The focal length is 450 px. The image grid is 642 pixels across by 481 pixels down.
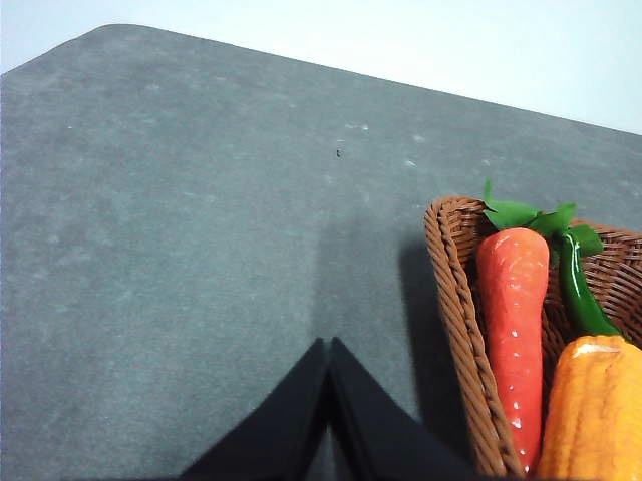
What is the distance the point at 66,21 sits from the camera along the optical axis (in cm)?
67.5

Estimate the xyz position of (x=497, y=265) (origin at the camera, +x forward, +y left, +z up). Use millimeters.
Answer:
(268, -96, -15)

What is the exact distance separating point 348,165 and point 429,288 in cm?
17.7

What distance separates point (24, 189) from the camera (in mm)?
327

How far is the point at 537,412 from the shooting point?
22.1 cm

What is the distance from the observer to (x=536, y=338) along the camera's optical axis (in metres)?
0.245

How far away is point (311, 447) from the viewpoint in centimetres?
9.0

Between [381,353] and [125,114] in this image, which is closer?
[381,353]

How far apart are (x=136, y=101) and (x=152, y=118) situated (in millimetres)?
40

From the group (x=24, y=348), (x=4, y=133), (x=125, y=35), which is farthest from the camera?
(x=125, y=35)

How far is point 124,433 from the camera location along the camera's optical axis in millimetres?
208

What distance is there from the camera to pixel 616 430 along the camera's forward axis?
18.9 cm

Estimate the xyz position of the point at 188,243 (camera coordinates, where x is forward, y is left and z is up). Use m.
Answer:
(0.319, 0.102, -0.002)

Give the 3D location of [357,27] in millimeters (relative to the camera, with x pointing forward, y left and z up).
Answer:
(673, -35, 313)

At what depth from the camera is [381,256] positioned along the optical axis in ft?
1.158

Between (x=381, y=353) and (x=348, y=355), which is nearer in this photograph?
(x=348, y=355)

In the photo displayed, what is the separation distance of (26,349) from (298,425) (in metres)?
0.211

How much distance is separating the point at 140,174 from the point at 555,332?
331mm

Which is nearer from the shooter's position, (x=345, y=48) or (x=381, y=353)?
(x=381, y=353)

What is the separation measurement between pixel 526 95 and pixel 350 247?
0.525 metres

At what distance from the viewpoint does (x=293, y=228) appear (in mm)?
358

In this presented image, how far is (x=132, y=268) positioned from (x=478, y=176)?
0.368 m

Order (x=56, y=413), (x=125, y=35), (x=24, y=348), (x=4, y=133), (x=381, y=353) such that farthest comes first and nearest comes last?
(x=125, y=35) > (x=4, y=133) > (x=381, y=353) > (x=24, y=348) > (x=56, y=413)
